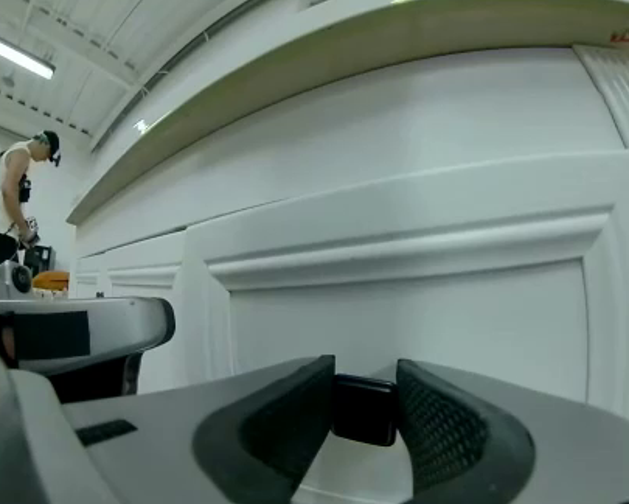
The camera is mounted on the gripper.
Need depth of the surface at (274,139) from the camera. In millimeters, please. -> Roughly 170 millimeters from the viewpoint.
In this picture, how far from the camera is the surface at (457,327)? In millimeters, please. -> It's 95 millimeters away.
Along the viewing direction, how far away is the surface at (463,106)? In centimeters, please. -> 10.2 centimeters, roughly.
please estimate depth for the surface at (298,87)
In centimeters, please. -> 16.4 centimeters.
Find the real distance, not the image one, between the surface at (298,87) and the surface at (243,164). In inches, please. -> Close to 2.9 inches.
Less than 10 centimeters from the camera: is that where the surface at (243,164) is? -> no
